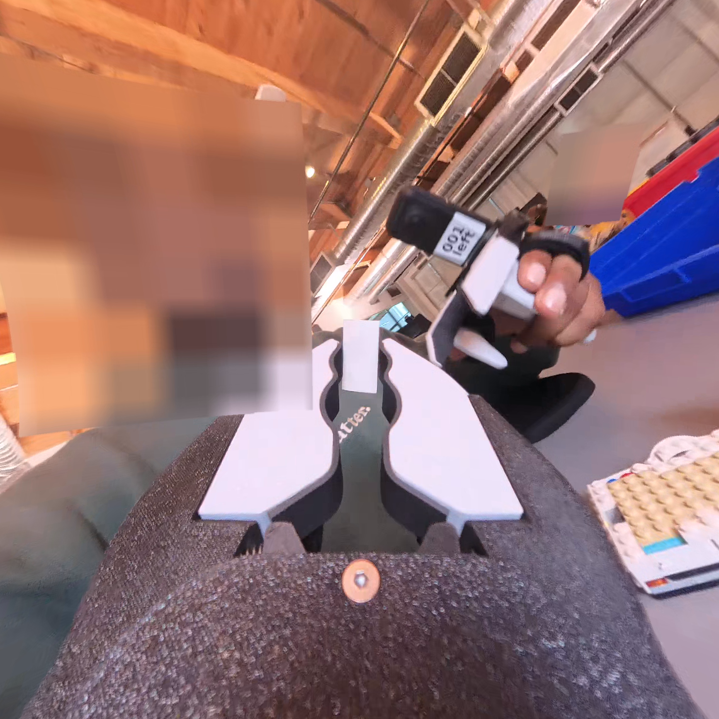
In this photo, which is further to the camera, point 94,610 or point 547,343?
point 547,343

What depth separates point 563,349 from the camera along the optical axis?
21.50 inches

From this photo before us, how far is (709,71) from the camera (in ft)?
14.596

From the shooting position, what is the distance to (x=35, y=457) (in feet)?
10.313

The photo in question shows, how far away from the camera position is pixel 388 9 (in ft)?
9.172

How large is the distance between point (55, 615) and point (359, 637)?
272 mm

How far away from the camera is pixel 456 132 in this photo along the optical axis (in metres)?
4.638

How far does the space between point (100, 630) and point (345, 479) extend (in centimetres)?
25.0

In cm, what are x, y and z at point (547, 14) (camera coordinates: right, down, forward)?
(204.5, -374.0, 338.7)

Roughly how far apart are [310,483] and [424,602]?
0.103 feet

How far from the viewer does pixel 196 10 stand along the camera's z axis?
2038 millimetres

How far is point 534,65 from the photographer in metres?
3.944

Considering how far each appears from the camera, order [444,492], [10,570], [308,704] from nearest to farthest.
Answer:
[308,704] < [444,492] < [10,570]

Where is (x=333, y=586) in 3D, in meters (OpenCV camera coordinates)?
(-0.004, 0.036, 0.049)

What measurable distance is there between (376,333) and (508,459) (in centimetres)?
7.8

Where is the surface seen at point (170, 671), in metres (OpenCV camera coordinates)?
(-0.025, 0.041, 0.040)

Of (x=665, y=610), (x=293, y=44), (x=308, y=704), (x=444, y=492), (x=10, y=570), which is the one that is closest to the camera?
(x=308, y=704)

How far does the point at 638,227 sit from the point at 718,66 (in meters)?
7.233

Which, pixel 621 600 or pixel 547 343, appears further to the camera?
pixel 547 343

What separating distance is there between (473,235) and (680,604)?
255 millimetres

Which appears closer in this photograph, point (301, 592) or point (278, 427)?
point (301, 592)

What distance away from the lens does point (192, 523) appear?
0.061 metres

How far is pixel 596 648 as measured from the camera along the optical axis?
0.042 meters
